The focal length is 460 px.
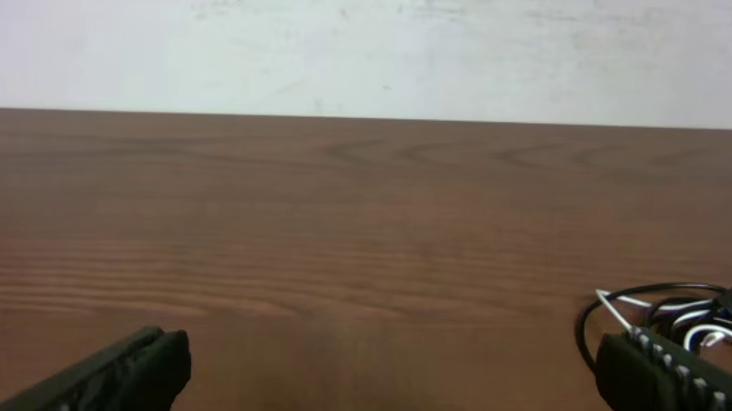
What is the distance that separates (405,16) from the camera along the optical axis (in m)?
0.545

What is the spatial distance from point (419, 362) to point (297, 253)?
0.140 metres

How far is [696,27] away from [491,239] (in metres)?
0.425

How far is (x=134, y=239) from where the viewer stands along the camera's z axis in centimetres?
39.2

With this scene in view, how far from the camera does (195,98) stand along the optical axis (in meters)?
0.607

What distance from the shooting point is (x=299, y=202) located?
0.440 m

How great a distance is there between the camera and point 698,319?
0.973 feet

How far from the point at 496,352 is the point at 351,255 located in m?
0.138

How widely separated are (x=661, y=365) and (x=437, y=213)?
353mm

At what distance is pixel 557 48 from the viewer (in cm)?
55.8

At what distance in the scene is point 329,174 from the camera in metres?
0.488

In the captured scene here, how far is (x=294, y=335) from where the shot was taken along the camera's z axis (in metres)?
0.306

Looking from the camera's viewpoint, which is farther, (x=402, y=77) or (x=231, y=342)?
(x=402, y=77)

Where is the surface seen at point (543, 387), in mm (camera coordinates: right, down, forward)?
(108, 111, 272)

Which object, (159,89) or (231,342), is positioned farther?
(159,89)

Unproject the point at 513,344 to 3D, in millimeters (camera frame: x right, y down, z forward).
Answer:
(98, 93, 299)

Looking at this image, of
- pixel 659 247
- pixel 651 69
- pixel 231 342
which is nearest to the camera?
pixel 231 342

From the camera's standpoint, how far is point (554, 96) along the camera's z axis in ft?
1.942

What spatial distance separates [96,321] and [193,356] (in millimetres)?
77

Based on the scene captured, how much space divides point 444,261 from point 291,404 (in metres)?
0.164

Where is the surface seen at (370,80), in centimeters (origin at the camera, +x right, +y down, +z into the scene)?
(0.6, -16.2, 58.9)

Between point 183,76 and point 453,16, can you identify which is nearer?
point 453,16

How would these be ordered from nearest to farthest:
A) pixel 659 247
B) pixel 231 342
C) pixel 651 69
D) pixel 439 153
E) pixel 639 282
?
pixel 231 342 → pixel 639 282 → pixel 659 247 → pixel 439 153 → pixel 651 69
